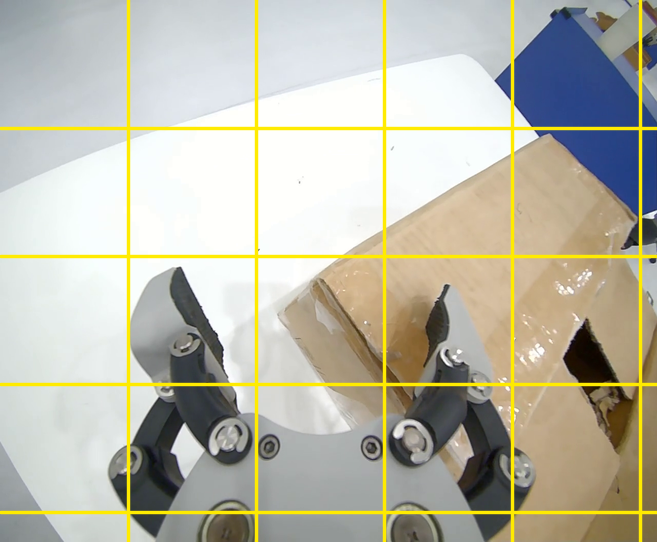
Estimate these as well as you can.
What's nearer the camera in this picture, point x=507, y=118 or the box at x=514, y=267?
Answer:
the box at x=514, y=267
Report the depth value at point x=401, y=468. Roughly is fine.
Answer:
approximately 5 cm
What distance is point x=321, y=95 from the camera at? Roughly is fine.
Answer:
approximately 38 cm
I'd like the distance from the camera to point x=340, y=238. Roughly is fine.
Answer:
approximately 32 cm
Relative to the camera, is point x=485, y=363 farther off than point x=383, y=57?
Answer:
no
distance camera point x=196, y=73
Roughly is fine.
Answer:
approximately 111 cm
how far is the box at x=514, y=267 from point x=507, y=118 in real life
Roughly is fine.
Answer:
approximately 60 cm
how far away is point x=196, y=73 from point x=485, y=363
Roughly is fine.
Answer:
approximately 156 cm
